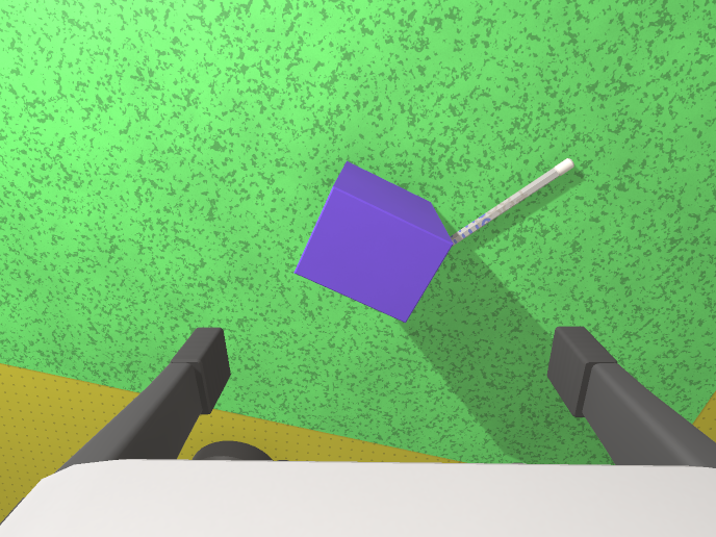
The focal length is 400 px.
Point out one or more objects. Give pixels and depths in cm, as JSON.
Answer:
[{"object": "pencil", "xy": [513, 200], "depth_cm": 27.5}, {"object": "box", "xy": [375, 244], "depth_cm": 20.0}]

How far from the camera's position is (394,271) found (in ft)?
0.673

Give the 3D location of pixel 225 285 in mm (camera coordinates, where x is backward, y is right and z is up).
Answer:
(-317, -104, -14)

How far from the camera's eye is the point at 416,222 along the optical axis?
0.671 ft

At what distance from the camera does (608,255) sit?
29.4 cm

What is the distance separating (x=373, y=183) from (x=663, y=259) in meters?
0.221

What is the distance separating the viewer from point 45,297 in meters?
0.328

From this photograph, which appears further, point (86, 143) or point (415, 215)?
point (86, 143)

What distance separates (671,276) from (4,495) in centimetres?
65.5

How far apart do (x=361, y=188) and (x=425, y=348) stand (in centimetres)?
16.6

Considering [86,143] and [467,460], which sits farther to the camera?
[467,460]

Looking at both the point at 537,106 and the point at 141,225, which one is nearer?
the point at 537,106

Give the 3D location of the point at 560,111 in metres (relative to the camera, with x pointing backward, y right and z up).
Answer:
(-0.259, 0.130, 0.100)

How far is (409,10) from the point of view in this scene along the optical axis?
242 mm

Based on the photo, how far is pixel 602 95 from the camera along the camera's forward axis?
0.254 meters

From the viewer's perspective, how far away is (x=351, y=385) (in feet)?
1.139

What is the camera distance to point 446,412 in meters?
0.353

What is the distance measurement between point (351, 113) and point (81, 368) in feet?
1.042
